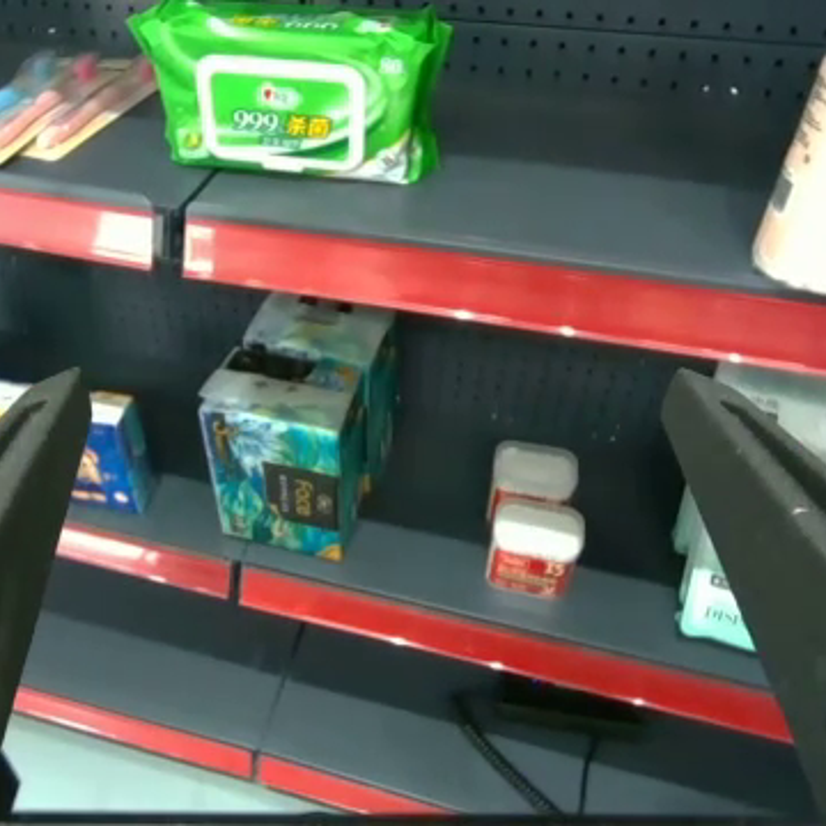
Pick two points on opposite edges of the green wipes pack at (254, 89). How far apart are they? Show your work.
True span: about 18.6 cm
Opposite edges: (159, 86), (429, 97)
Span in the image = sqrt((429 - 159)^2 + (97 - 86)^2) = 270 px
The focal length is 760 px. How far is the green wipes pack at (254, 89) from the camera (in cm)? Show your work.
Depth = focal length * true span / span in the image = 760 * 18.6 / 270 = 52.4 cm
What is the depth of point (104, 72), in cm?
67.1
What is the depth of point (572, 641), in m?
0.708
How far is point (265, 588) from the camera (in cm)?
76.5
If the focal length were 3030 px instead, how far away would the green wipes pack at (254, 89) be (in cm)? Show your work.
Depth = focal length * true span / span in the image = 3030 * 18.6 / 270 = 208.7 cm
